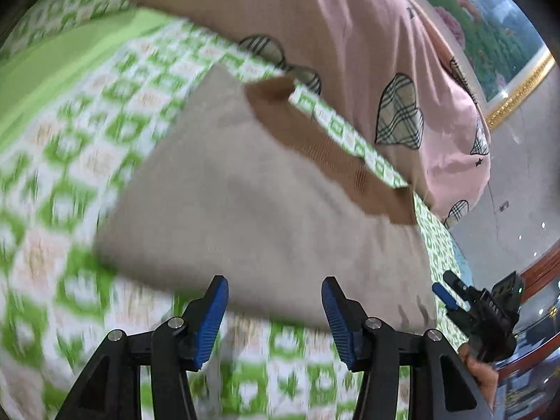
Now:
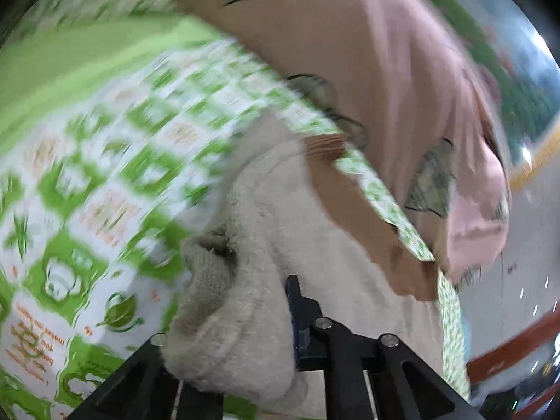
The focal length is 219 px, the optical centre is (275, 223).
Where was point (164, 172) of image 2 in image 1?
[136, 127]
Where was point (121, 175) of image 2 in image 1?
[104, 134]
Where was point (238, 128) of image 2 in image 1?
[192, 87]
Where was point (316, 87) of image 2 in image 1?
[264, 45]
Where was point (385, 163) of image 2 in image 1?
[343, 101]
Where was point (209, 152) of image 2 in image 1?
[170, 108]
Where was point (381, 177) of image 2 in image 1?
[342, 114]
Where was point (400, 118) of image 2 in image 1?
[350, 59]
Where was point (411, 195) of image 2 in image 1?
[378, 131]
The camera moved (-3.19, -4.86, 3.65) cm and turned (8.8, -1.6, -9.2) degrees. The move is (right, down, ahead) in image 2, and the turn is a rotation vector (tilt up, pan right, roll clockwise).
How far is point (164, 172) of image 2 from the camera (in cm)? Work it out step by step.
In image 1: (136, 127)
Lens distortion: too large to triangulate
Estimated depth ≈ 14.6 cm
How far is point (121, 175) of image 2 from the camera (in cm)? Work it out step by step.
In image 1: (104, 134)
Lens distortion: too large to triangulate
Estimated depth ≈ 12.2 cm
